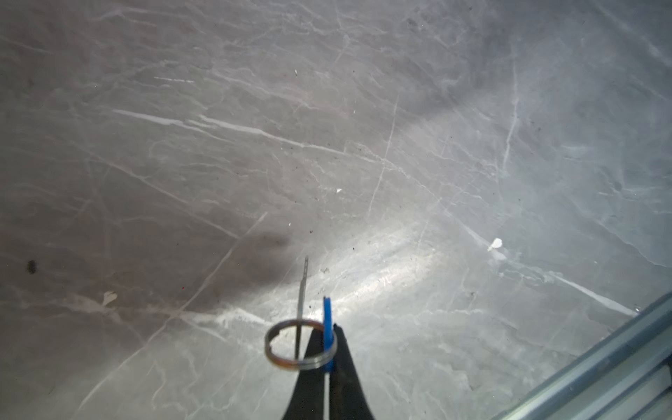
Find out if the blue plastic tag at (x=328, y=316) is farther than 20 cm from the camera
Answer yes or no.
no
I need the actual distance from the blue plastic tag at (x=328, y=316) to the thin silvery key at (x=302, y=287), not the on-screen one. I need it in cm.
about 5.3 cm
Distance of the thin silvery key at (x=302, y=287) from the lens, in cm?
about 14.7 cm
